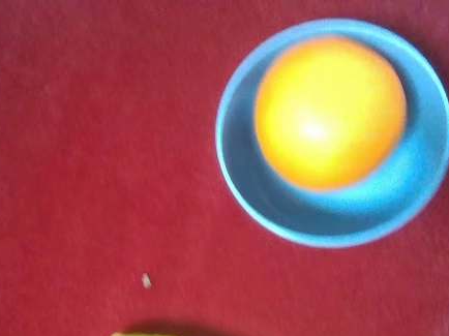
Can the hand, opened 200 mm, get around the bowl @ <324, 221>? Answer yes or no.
Yes

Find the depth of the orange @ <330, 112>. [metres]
0.326 m

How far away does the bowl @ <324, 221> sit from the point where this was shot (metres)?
0.358 m

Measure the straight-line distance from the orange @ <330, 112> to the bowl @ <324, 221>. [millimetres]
64 mm

